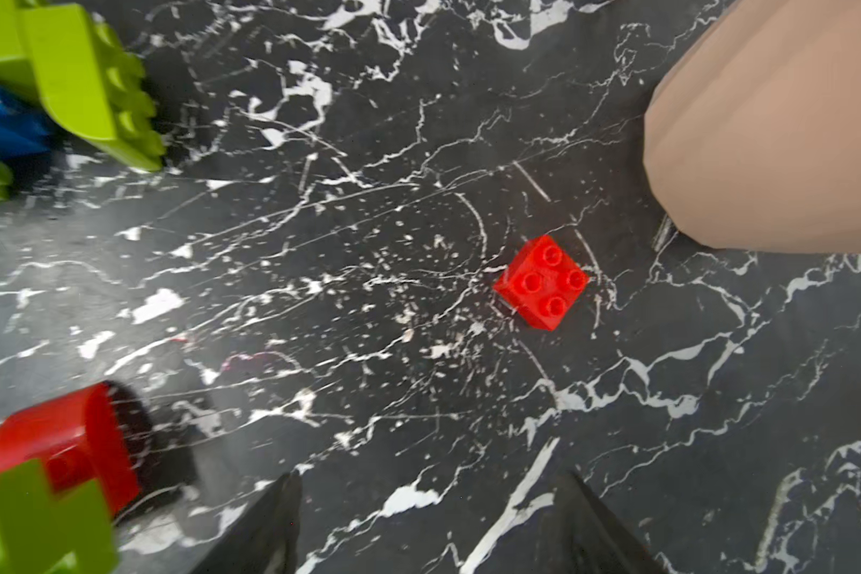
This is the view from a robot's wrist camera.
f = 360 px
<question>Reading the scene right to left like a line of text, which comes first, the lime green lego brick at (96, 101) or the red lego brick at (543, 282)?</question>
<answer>the red lego brick</answer>
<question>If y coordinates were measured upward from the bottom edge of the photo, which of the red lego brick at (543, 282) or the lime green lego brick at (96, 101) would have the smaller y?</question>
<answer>the red lego brick</answer>
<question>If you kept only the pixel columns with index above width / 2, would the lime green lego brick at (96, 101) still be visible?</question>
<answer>no</answer>
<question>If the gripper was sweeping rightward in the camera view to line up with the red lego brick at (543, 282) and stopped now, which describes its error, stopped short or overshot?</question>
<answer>stopped short</answer>
